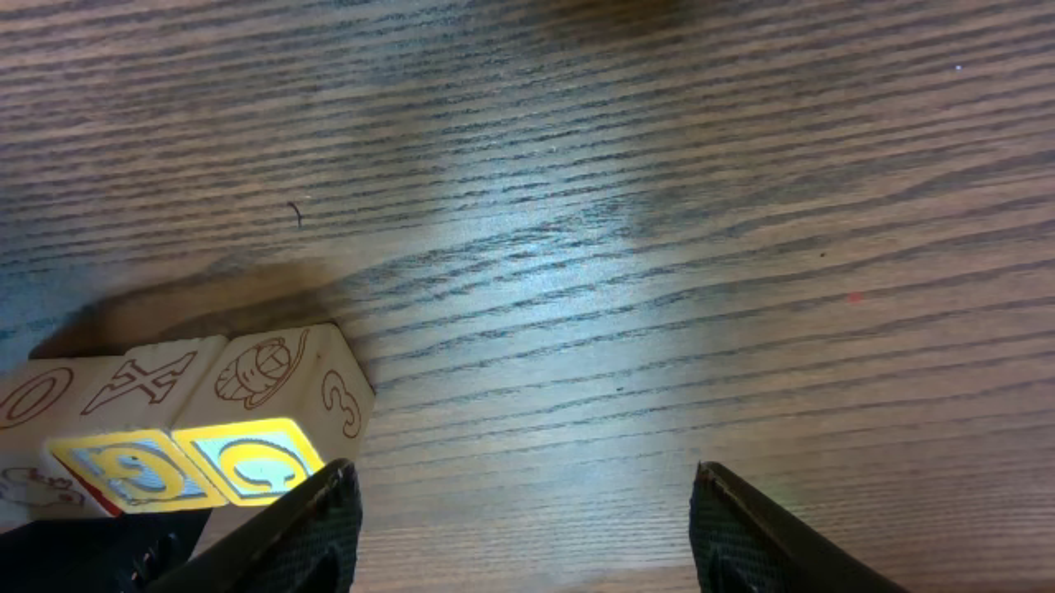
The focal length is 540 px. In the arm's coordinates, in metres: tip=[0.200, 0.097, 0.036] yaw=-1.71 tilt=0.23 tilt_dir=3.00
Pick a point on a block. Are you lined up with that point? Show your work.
Block: pixel (276, 414)
Spot straight below the gripper: (523, 320)
Gap right in the picture: about -0.051 m
Gap up in the picture: about -0.002 m
Picture right, in the arm's axes = (cos(yaw), sin(yaw)) = (cos(-1.71), sin(-1.71)) = (-0.139, -0.990)
Picture up, in the arm's axes = (-sin(yaw), cos(yaw)) = (0.990, -0.139)
Move = gap right * picture right + gap up * picture up = -0.051 * (-0.139, -0.990) + (-0.002) * (0.990, -0.139) = (0.005, 0.051) m
New position = tip + move = (0.200, 0.097) + (0.005, 0.051) = (0.205, 0.148) m
Length of the move = sqrt(0.005^2 + 0.051^2) = 0.051 m
Lined up (within 0.02 m)? 0.051 >= 0.02, so no
